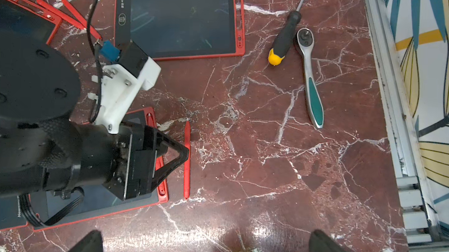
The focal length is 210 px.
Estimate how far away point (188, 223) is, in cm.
32.0
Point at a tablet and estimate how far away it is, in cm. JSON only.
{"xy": [179, 15], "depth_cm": 36.2}
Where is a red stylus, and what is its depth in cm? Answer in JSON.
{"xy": [187, 125], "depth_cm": 34.0}
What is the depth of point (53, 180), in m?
0.17
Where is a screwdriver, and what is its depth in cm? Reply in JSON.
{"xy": [284, 38], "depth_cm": 32.3}
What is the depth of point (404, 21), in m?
0.35
